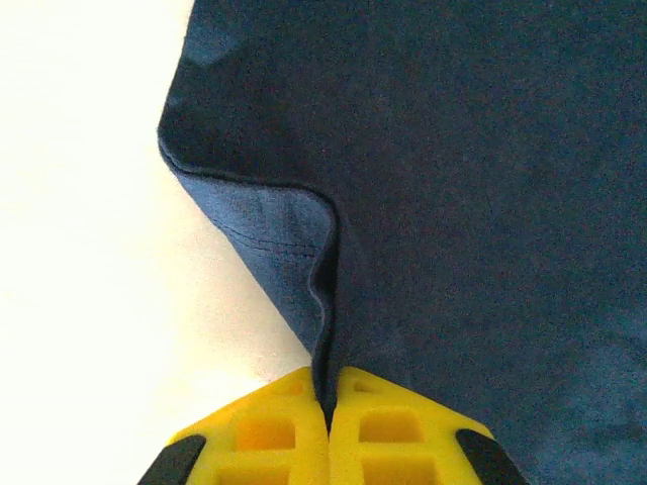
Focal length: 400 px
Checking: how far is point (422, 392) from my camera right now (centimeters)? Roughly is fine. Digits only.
15
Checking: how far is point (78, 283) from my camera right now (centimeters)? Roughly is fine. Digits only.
12
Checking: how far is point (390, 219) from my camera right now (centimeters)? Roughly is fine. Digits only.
13
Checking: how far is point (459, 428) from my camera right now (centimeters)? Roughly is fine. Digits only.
6
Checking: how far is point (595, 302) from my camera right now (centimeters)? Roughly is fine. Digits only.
16
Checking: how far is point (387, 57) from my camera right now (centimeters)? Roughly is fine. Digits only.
13
